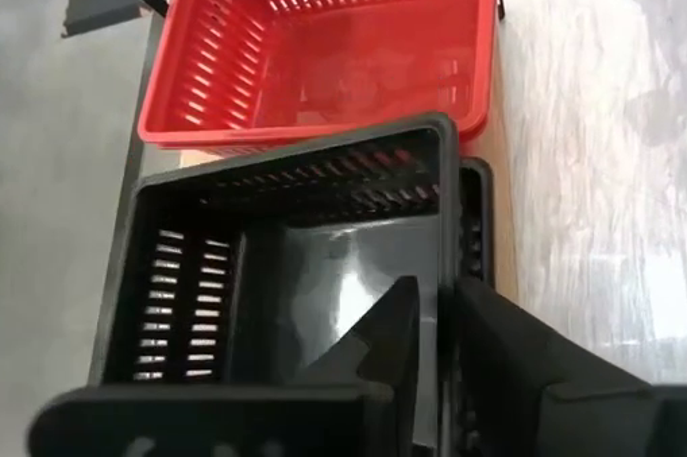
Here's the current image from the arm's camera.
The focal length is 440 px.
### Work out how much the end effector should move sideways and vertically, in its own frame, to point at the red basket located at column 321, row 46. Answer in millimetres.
left 61 mm and up 64 mm

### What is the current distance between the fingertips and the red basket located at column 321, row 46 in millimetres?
231 mm

